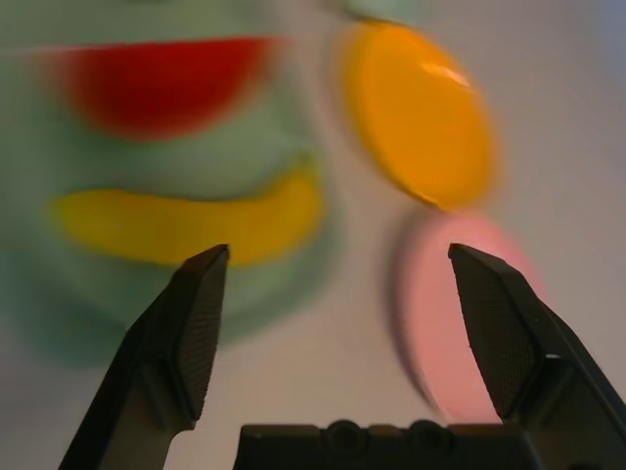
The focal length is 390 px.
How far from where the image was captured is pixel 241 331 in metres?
0.227

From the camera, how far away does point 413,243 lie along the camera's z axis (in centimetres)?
32.0

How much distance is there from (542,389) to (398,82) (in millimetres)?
340

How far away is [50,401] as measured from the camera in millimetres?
179

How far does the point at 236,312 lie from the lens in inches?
8.98

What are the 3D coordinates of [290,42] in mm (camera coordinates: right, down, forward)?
(-13, -155, 310)

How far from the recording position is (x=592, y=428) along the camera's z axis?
69mm

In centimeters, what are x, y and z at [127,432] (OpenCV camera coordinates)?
(-3.3, 3.6, 6.9)

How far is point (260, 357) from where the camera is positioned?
0.748 ft

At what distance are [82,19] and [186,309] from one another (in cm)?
21.8

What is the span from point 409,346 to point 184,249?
0.585ft

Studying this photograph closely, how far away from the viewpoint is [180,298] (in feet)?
0.306

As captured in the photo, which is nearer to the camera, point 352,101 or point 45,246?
point 45,246

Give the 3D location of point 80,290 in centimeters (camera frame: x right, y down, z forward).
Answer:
(-11.5, 2.8, 19.4)

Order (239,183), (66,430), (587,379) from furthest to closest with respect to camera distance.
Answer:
(239,183)
(66,430)
(587,379)

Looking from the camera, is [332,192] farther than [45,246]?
Yes

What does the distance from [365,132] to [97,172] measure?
209 millimetres

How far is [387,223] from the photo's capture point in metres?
0.313

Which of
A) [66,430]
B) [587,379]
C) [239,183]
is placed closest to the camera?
[587,379]

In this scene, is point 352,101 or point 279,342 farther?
point 352,101

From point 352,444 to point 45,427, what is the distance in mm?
179

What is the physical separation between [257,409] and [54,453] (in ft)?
0.321

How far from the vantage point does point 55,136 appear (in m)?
0.197
